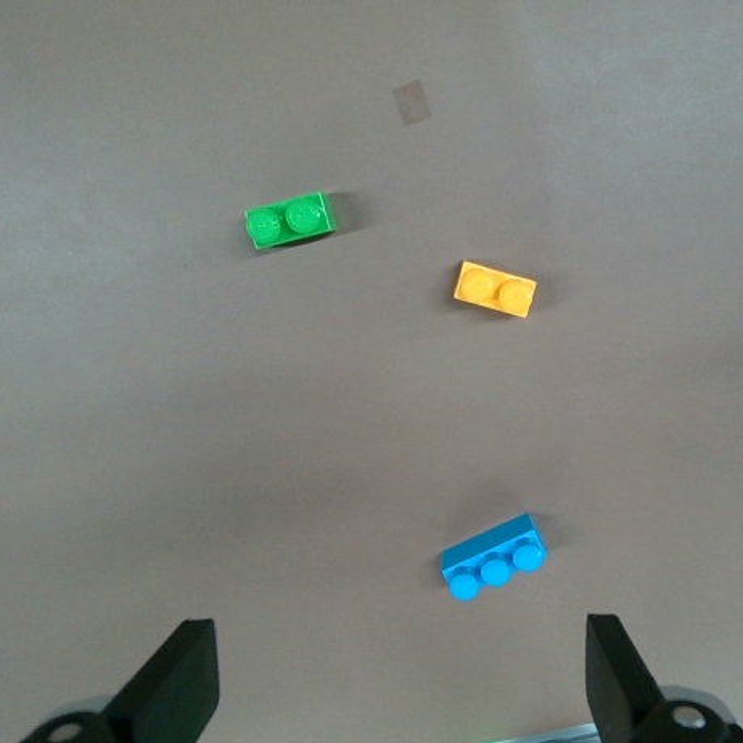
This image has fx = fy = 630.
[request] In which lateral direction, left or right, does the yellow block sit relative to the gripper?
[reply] Right, that's it.
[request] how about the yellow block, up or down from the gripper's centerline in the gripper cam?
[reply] Needs to go up.
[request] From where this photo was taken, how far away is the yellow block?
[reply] That's 50.7 centimeters.
